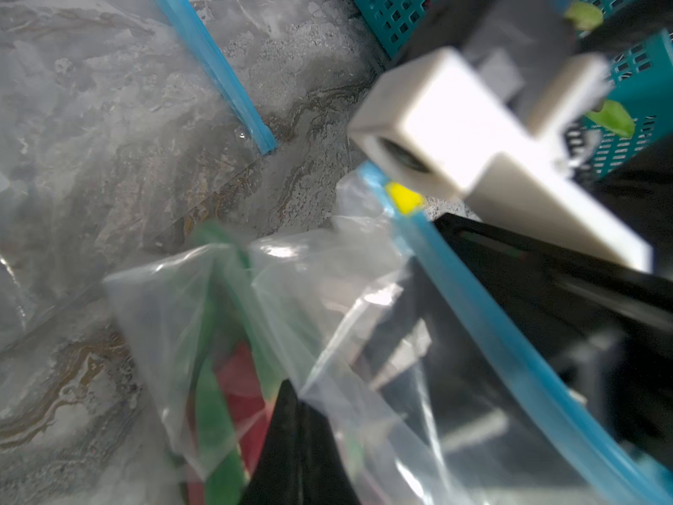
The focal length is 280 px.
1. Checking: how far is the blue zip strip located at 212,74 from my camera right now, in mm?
179 millimetres.
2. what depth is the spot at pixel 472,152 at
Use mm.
69 millimetres.
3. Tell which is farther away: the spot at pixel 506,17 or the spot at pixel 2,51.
The spot at pixel 2,51.
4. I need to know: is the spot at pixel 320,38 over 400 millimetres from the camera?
No.
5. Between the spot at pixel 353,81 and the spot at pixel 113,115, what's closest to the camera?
The spot at pixel 113,115.
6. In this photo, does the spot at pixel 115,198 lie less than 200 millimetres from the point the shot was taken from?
Yes.
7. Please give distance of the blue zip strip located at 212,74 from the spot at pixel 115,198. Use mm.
99 millimetres.
